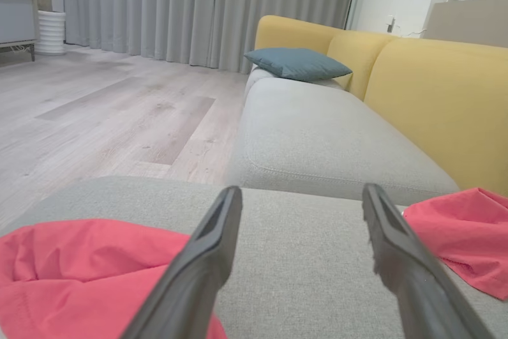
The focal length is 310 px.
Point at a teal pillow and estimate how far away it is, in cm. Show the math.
Position in the image: (304, 65)
Edge pixels: (252, 62), (346, 67)
Apparent span = √((346 - 252)² + (67 - 62)²) = 94 px
Actual span ≈ 54.7 cm
Distance = focal length · actual span / apparent span = 310 · 54.7 / 94 = 180.4 cm
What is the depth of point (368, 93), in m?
1.625
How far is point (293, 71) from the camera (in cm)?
162.3
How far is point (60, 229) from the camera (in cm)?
23.0
